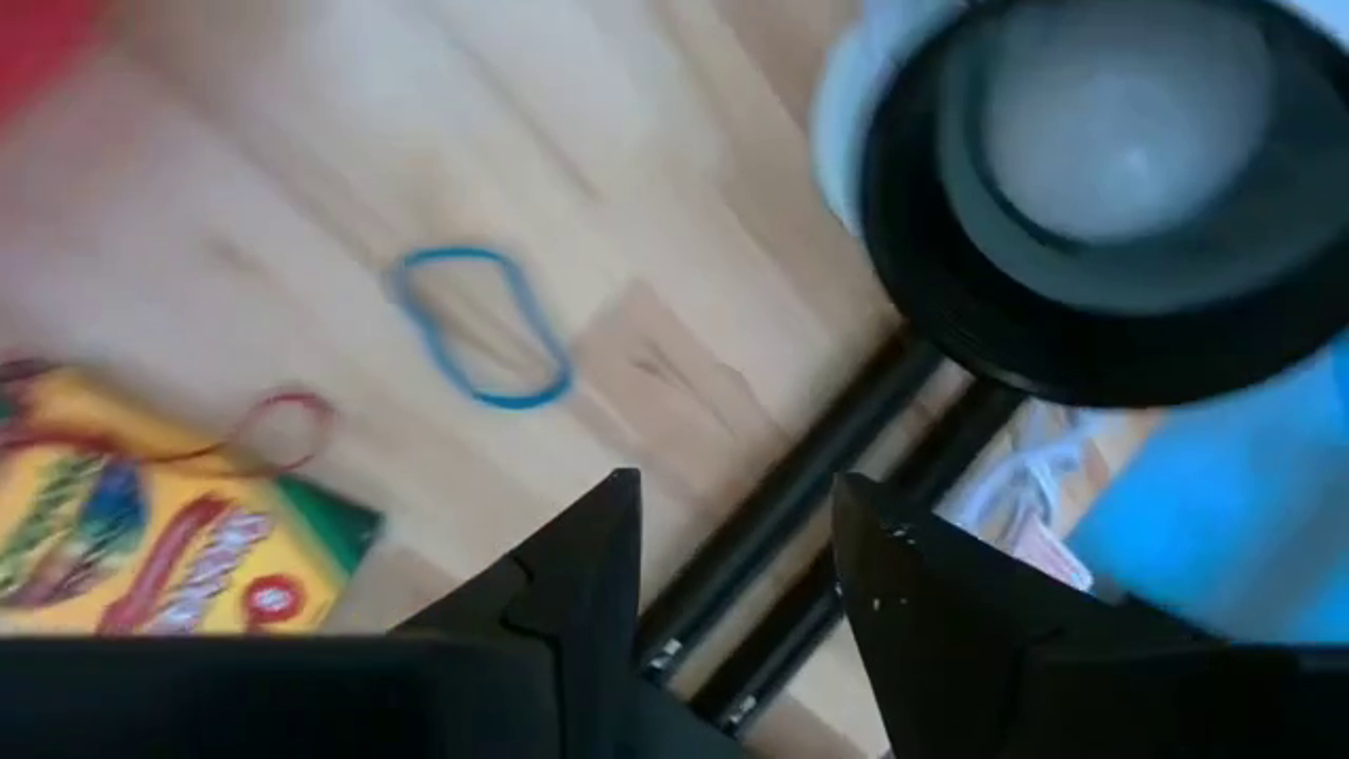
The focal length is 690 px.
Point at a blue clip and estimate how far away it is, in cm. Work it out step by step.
Location: (481, 325)
Edges: (436, 247), (535, 406)
Size in pixels = √((535 − 436)² + (406 − 247)²) = 187 px
Actual size ≈ 6.6 cm
Distance = focal length × actual size ÷ size in pixels = 690 × 6.6 ÷ 187 = 24.4 cm
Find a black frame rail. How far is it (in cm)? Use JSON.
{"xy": [789, 494], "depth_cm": 29.6}
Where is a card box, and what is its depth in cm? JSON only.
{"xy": [148, 530], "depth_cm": 20.6}
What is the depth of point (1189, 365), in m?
0.164
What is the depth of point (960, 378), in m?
0.322
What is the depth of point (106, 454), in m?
0.199
